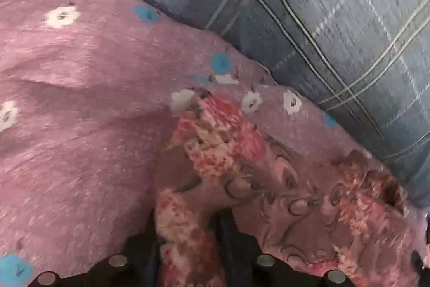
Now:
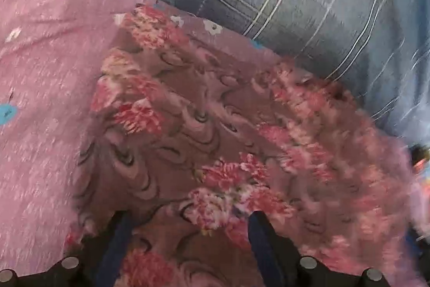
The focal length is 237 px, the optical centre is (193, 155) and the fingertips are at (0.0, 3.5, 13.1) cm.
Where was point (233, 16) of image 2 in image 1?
[315, 83]
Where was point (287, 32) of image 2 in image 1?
[366, 113]
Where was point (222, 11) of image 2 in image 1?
[304, 73]
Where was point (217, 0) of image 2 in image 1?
[303, 62]
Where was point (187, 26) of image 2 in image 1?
[263, 108]
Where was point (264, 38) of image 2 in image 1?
[339, 113]
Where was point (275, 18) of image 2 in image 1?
[360, 98]
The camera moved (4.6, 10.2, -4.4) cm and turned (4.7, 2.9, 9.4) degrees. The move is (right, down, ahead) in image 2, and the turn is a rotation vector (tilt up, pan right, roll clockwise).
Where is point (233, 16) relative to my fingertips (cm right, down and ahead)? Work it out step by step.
Same point in image 1: (315, 83)
Lens distortion: too large to triangulate
Estimated depth ≈ 25.2 cm
Right of the camera ≈ 4.9 cm
Down from the camera ≈ -17.1 cm
Offset = (right, down, depth) - fingertips = (4.9, -17.1, 25.2) - (0.0, 3.5, 13.1) = (4.9, -20.6, 12.1) cm
Between the fingers? no
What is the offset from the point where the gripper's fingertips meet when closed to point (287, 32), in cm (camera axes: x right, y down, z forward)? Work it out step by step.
Same point in image 1: (366, 113)
Lens distortion: too large to triangulate
Estimated depth ≈ 25.8 cm
Right of the camera ≈ 12.1 cm
Down from the camera ≈ -15.8 cm
Offset = (right, down, depth) - fingertips = (12.1, -15.8, 25.8) - (0.0, 3.5, 13.1) = (12.1, -19.3, 12.7) cm
Between the fingers? no
